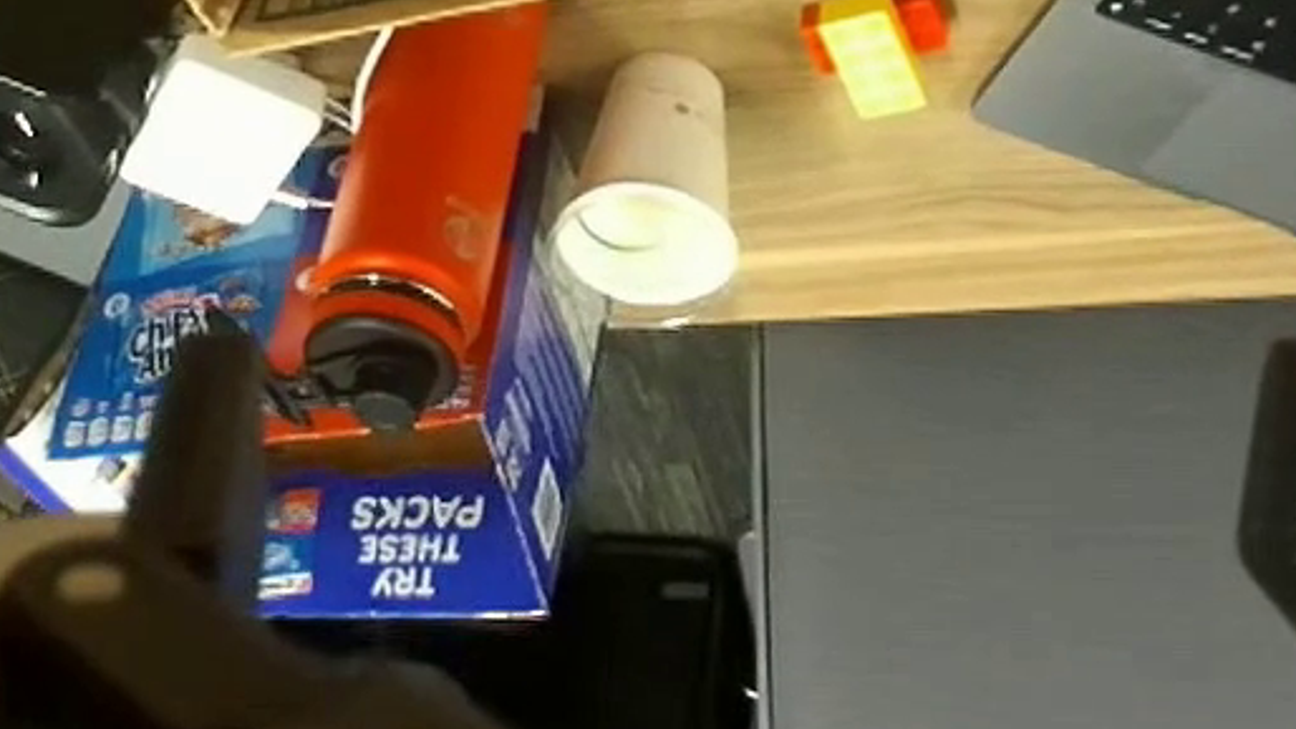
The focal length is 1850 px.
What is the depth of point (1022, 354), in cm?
126.9
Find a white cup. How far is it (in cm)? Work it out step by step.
Pixel: (646, 245)
Endpoints: (645, 54), (645, 306)
Size in pixels = 306 - 54 = 252 px
Physical size ≈ 12.5 cm
Depth = focal length × physical size / size in pixels = 1850 × 12.5 / 252 = 91.8 cm
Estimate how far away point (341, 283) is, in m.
0.802
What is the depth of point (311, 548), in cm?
85.3
